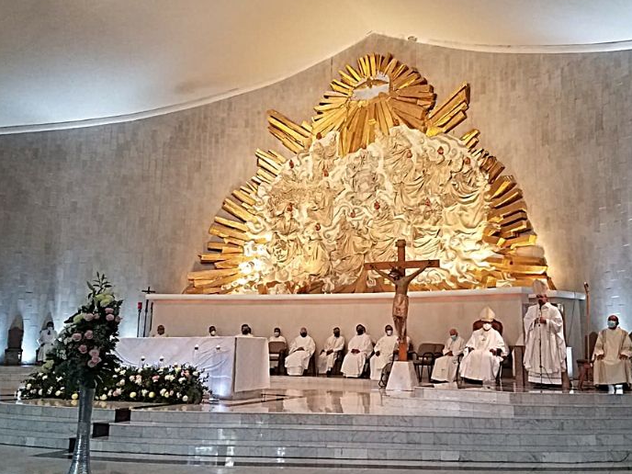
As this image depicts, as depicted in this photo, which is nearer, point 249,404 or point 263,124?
point 249,404

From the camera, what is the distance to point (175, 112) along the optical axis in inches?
600

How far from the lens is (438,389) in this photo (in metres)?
8.31

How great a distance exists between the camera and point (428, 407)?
788 centimetres

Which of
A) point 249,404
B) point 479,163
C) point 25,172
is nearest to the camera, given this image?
point 249,404

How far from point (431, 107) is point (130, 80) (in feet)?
19.6

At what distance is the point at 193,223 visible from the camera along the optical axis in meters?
14.9

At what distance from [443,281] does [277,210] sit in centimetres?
397

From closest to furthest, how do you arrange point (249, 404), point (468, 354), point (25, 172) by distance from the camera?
point (249, 404) → point (468, 354) → point (25, 172)

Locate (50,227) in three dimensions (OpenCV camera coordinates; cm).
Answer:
(-569, -21, 1483)

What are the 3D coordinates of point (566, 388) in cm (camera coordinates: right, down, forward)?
(329, 199, 877)

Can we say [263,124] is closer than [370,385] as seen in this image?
No

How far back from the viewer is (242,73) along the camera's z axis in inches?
568

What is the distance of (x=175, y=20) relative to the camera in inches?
468

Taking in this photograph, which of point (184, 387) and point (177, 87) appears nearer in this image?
point (184, 387)

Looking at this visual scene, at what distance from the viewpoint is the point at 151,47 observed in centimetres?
1251

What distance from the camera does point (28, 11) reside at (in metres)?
11.0

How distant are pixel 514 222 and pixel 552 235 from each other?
28.0 inches

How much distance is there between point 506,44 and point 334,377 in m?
6.85

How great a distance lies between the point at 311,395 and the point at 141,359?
93.4 inches

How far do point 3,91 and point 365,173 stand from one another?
7.16 metres

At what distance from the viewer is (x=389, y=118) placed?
1365 cm

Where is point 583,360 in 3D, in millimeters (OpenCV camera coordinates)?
(3542, 1635, 8815)
